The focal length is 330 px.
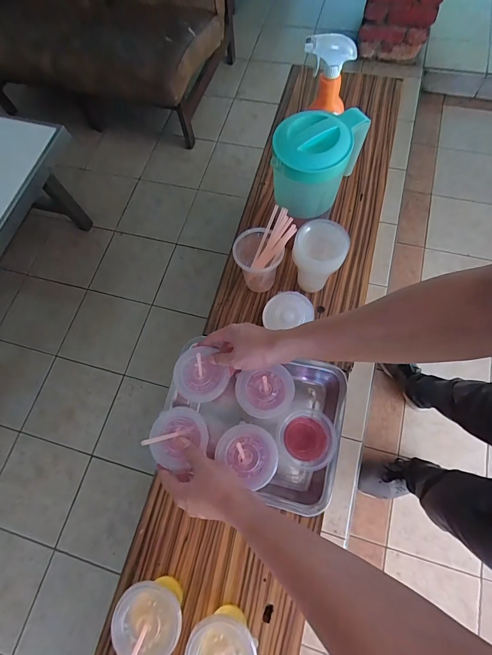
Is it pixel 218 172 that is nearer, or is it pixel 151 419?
pixel 151 419

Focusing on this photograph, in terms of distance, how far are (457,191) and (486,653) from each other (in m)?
1.730

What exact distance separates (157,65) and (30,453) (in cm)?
144.2

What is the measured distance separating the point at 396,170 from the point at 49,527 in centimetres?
193.2

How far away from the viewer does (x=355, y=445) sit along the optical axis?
1.122 metres

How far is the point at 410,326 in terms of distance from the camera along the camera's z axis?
1.181 feet

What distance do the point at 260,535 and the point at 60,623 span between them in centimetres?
109.1

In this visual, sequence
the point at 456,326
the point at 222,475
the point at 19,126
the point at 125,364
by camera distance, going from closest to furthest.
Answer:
the point at 456,326 < the point at 222,475 < the point at 19,126 < the point at 125,364

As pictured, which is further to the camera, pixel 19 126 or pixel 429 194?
pixel 429 194

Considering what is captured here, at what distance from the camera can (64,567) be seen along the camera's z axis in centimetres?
105.6

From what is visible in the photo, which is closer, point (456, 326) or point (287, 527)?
point (456, 326)

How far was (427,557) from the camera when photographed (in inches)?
42.45

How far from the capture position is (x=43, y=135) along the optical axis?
3.459 feet

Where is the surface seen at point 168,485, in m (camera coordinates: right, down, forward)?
(-0.111, 0.226, 0.475)

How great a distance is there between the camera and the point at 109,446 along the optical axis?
118.9 cm

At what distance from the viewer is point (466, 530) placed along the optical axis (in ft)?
1.903

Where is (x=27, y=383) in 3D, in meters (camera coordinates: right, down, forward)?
(-0.825, 0.210, 1.256)

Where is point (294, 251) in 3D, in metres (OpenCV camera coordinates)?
(0.083, -0.130, 0.567)

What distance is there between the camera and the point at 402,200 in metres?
1.487

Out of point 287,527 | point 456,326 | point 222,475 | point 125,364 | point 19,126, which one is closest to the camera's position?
point 456,326

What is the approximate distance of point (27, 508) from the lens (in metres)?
1.100

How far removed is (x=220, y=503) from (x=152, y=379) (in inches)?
35.78

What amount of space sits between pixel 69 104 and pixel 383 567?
224.6 centimetres
